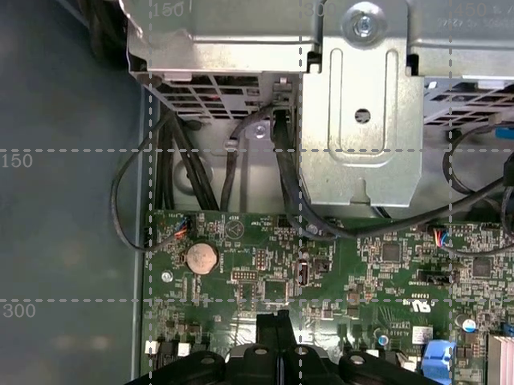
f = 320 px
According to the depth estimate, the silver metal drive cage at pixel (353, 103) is 12.6 cm from the camera.
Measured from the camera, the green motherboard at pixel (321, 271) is 20.5 cm away.
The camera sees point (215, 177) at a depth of 22.8 cm.
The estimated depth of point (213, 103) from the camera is 17.9 cm.
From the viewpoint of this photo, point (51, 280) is 12.8 cm away.
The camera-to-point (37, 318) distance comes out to 12.0 cm.
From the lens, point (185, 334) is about 21.1 cm away.
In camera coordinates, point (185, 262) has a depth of 20.3 cm.
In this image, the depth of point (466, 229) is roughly 20.4 cm.
